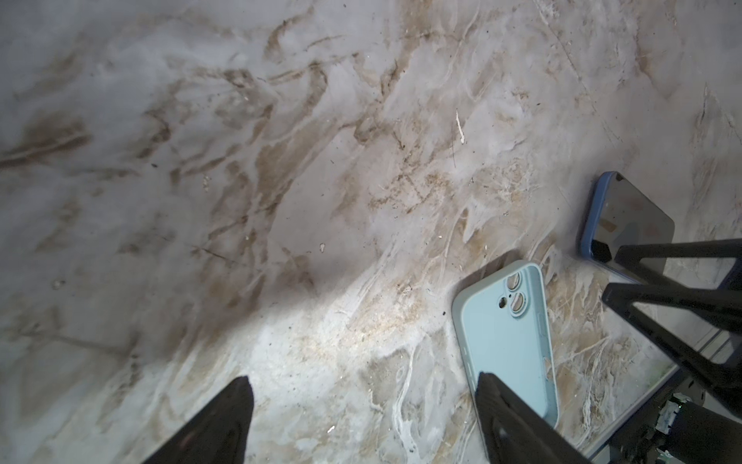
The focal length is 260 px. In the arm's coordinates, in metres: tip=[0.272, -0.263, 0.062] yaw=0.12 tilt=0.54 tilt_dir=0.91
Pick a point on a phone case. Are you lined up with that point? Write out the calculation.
Phone case: pixel (503, 335)
Spot straight below the gripper: (324, 333)
Error right in the image ≈ 0.135 m
Error up in the image ≈ -0.023 m
Image right, in the arm's axes = (cos(yaw), sin(yaw)) = (cos(0.12), sin(0.12)) = (0.993, 0.120)
Image up, in the arm's axes = (-sin(yaw), cos(yaw)) = (-0.120, 0.993)
Move = error right * image right + error up * image up = 0.135 * (0.993, 0.120) + (-0.023) * (-0.120, 0.993) = (0.137, -0.007) m
Target = tip + move = (0.272, -0.263) + (0.137, -0.007) = (0.409, -0.270) m
Distance to move = sqrt(0.137^2 + (-0.007)^2) = 0.137 m
Lined up (within 0.02 m)? 0.137 >= 0.02, so no
